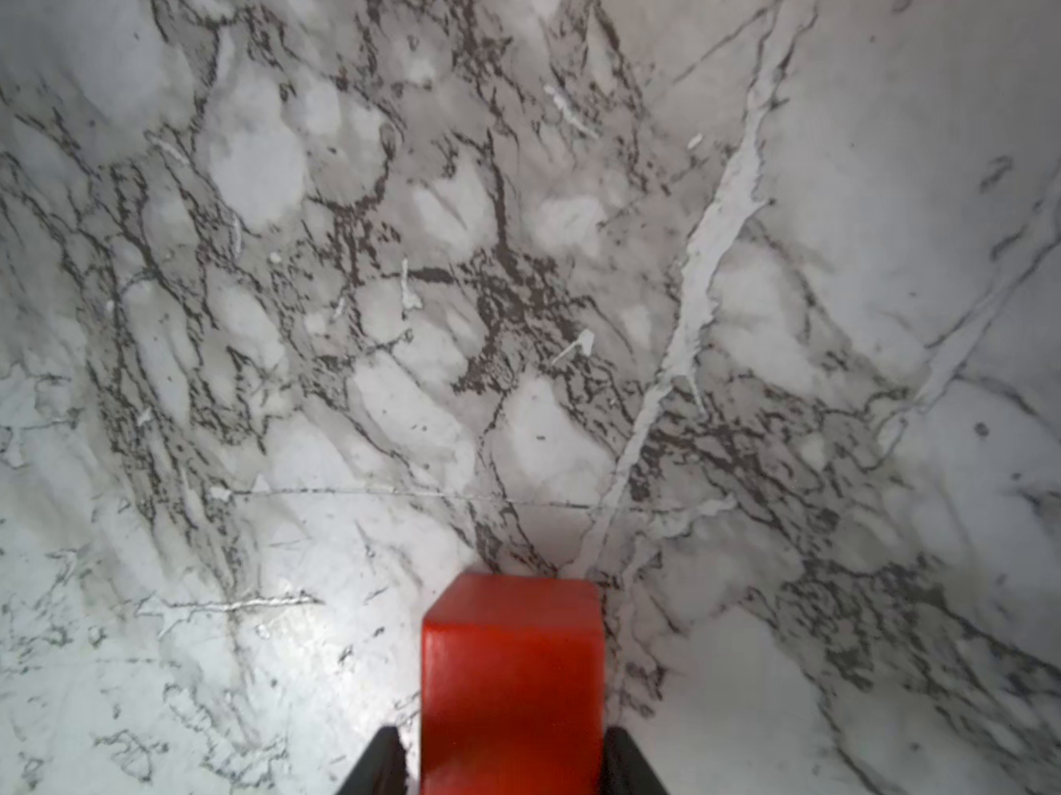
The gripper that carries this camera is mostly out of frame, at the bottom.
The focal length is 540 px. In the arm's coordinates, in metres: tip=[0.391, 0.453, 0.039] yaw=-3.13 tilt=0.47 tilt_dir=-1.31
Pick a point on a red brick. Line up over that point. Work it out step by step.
Red brick: pixel (511, 707)
Where the gripper would land: (499, 761)
Error right in the image ≈ 0.003 m
Error up in the image ≈ 0.014 m
Image right, in the arm's axes = (cos(yaw), sin(yaw)) = (cos(-3.13), sin(-3.13)) = (-1.000, -0.012)
Image up, in the arm's axes = (-sin(yaw), cos(yaw)) = (0.012, -1.000)
Move = error right · image right + error up · image up = 0.003 · (-1.000, -0.012) + 0.014 · (0.012, -1.000) = (-0.003, -0.014) m
Target = tip + move = (0.391, 0.453) + (-0.003, -0.014) = (0.388, 0.439) m
Distance to move = √((-0.003)² + (-0.014)²) = 0.014 m
Lined up before the move (within 0.02 m)? 0.014 < 0.02, so yes
